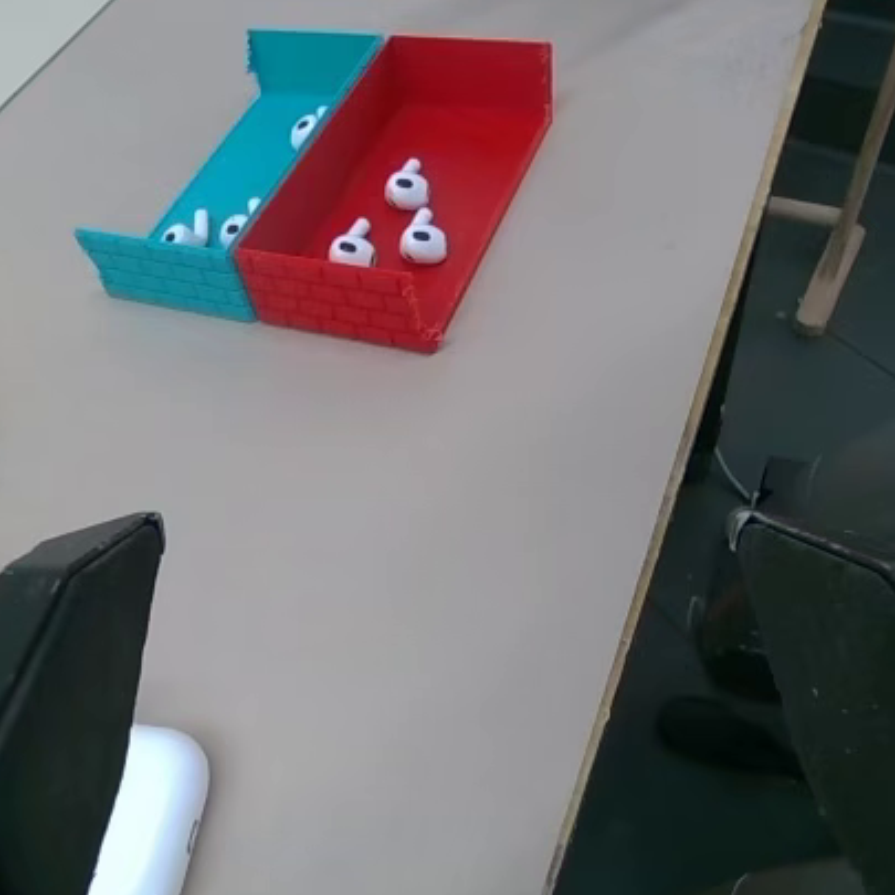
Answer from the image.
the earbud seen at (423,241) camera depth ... 31.3cm.
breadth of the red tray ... 8.0cm.
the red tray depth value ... 37.9cm.
